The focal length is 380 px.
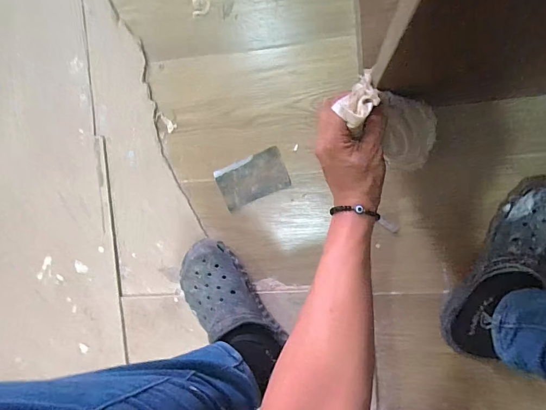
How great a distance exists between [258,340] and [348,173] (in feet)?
1.00

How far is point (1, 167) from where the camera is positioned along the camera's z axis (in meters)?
0.73

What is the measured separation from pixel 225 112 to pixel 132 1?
24.0 cm

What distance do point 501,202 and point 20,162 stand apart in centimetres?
88.1

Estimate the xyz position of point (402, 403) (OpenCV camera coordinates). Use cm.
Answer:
(21.3, 32.6, 62.8)

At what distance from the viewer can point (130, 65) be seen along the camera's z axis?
2.095 feet

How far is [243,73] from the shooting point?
24.99 inches

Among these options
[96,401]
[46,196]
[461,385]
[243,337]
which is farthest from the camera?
[46,196]

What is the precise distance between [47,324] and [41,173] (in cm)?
30.4

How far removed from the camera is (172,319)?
2.190 feet

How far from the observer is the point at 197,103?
64.4 centimetres

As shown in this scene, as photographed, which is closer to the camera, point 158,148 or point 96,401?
point 96,401

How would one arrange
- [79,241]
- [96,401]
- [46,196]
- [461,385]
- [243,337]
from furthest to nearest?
[46,196]
[79,241]
[461,385]
[243,337]
[96,401]

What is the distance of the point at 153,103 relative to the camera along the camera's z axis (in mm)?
644

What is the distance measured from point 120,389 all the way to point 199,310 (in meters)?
0.31

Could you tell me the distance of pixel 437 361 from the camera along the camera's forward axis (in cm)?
62.4

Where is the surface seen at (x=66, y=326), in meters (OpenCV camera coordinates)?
(-0.384, 0.226, 0.708)

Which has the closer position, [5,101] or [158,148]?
[158,148]

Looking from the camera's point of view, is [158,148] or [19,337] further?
[19,337]

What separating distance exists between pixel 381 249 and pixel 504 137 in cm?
25.3

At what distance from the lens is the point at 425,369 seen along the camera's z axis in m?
0.62

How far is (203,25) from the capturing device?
626mm

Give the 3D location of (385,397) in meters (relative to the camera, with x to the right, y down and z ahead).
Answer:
(0.186, 0.318, 0.629)
